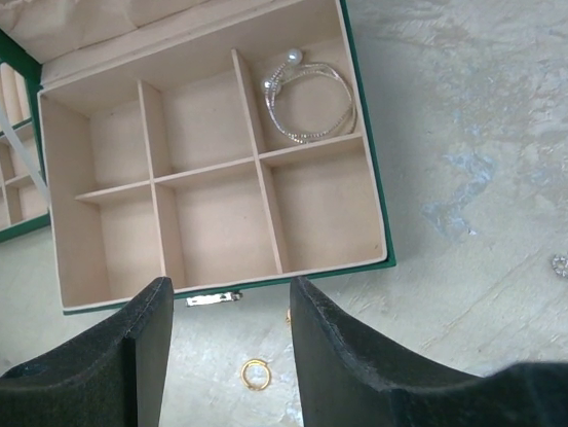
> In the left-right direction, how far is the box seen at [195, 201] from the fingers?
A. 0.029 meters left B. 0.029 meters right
A.
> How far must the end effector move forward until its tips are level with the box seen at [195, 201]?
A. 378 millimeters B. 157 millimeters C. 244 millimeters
B.
